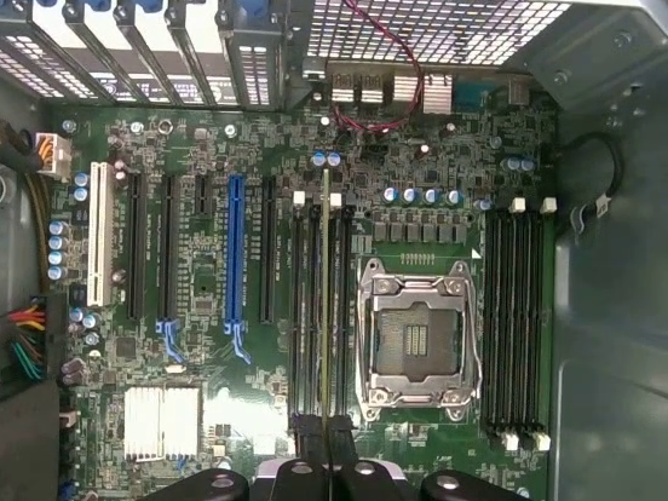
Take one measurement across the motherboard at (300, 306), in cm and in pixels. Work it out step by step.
True size ~ 30.3 cm
Edge pixels: (71, 315), (551, 297)
Size in pixels = sqrt((551 - 71)**2 + (315 - 297)**2) = 480 px
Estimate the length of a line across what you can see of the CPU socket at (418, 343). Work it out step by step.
True size ~ 8.3 cm
Edge pixels: (418, 275), (418, 407)
Size in pixels = 407 - 275 = 132 px
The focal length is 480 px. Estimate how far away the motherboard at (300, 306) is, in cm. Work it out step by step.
Distance = focal length * true size / size in pixels = 480 * 30.3 / 480 = 30.3 cm
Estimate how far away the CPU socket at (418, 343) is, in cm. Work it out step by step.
Distance = focal length * true size / size in pixels = 480 * 8.3 / 132 = 30.2 cm
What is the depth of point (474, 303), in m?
0.305
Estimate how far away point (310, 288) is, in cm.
30.0
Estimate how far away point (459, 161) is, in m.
0.306
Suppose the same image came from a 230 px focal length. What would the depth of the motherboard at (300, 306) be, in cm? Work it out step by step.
Distance = focal length * true size / size in pixels = 230 * 30.3 / 480 = 14.5 cm
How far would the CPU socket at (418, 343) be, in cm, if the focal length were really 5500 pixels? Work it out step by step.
Distance = focal length * true size / size in pixels = 5500 * 8.3 / 132 = 345.8 cm
